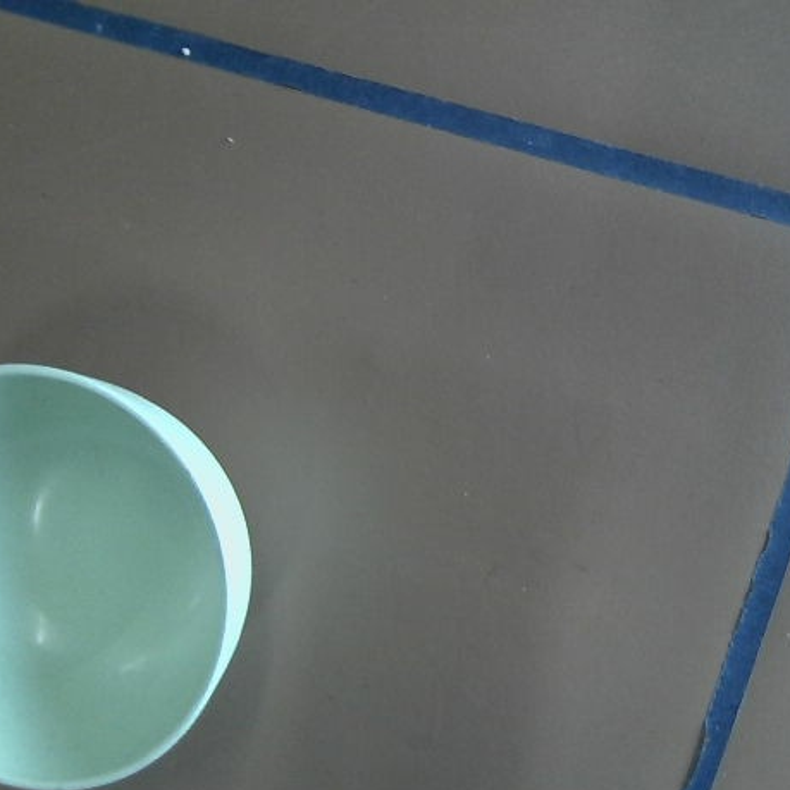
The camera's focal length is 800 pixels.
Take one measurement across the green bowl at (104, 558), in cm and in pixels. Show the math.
Real span ≈ 12.6 cm
Edges: (104, 382), (104, 783)
Span in pixels = 783 - 382 = 401 px
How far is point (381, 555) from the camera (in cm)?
29.1
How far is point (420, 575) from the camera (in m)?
0.289
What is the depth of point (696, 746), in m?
0.282
